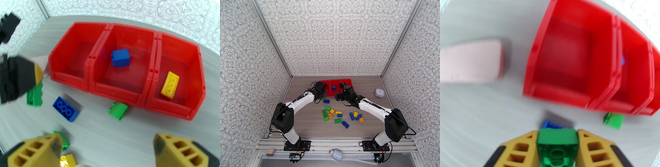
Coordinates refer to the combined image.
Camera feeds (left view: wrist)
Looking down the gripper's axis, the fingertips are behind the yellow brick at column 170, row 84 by 6 in.
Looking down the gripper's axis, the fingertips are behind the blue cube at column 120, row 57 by 8 in.
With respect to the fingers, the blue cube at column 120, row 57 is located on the right.
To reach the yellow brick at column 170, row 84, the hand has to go right.
